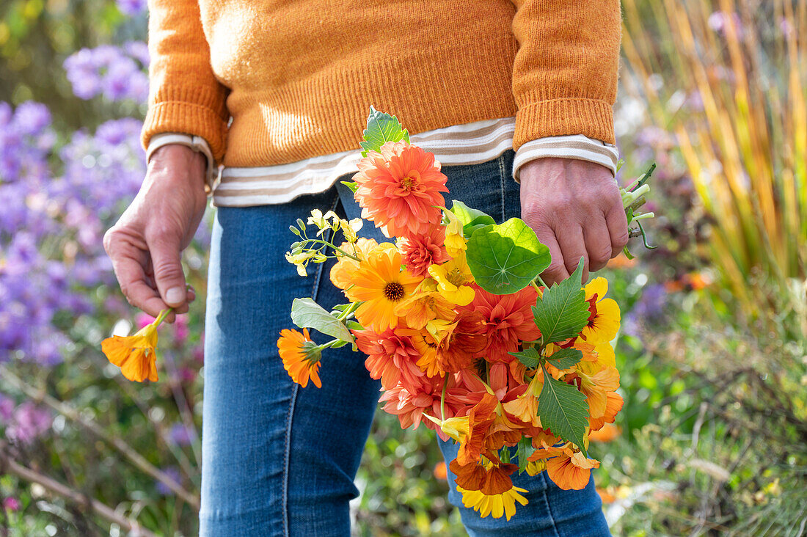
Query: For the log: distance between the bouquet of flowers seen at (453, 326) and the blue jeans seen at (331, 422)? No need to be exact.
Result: About 38 cm, straight-line.
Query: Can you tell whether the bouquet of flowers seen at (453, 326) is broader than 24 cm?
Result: yep
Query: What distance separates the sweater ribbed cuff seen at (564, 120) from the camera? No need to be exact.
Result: That's 85 cm.
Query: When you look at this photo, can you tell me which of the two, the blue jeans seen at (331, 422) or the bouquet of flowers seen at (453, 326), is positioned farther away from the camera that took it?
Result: The blue jeans, by depth.
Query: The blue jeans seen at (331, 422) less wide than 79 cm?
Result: yep
